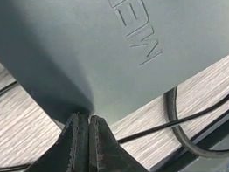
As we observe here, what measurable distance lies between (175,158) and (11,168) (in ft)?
0.532

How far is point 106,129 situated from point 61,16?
42mm

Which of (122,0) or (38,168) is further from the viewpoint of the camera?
(122,0)

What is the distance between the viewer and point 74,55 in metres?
0.126

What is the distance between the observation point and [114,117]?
0.526 feet

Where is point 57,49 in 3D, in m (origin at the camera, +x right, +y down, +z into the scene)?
(-0.020, -0.013, 0.121)

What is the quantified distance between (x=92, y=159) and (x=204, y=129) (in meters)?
0.220

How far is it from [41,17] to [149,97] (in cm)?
7.0

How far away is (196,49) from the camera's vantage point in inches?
5.99

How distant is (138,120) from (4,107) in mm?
97

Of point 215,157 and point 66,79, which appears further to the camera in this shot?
point 215,157

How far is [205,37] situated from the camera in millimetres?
150

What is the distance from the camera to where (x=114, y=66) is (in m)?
0.139

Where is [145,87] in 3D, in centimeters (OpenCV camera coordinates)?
(1.4, 0.1, 15.5)

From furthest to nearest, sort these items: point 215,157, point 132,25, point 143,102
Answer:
point 215,157
point 143,102
point 132,25

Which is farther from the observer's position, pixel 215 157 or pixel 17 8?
pixel 215 157

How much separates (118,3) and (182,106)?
146mm

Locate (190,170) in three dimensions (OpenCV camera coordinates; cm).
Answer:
(7.1, 8.0, 33.1)

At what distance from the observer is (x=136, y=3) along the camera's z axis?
4.83 inches

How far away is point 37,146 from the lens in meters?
0.204

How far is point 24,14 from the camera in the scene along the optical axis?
10.8cm

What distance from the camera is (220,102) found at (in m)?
0.267

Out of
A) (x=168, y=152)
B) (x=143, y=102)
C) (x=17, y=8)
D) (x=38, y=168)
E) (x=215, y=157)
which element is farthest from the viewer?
(x=215, y=157)
